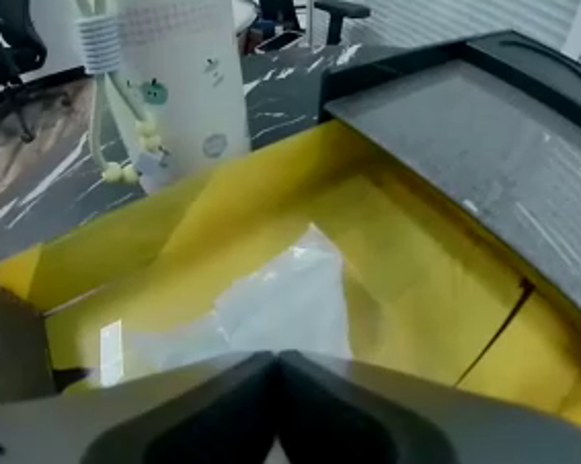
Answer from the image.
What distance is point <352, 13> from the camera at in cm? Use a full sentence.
Measured from the camera, point <352, 13> is 71.2 cm away.

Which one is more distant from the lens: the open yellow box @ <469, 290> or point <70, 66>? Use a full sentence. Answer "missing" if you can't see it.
Of the pair the open yellow box @ <469, 290> and point <70, 66>, the one farther out is point <70, 66>.

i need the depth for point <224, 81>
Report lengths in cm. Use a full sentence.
Relative to the camera, point <224, 81> sits at a depth of 14.2 cm.

